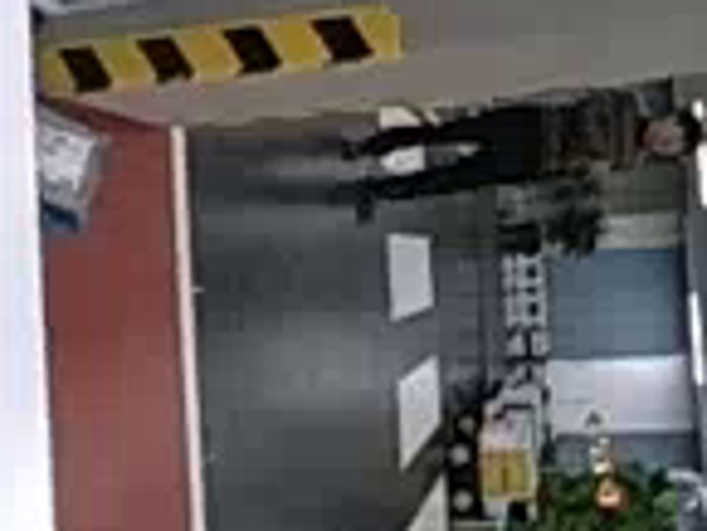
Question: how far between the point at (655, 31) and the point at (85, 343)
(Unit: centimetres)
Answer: 145.0 centimetres

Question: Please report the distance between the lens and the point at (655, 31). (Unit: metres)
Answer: 2.140 metres

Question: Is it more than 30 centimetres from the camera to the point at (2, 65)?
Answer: yes

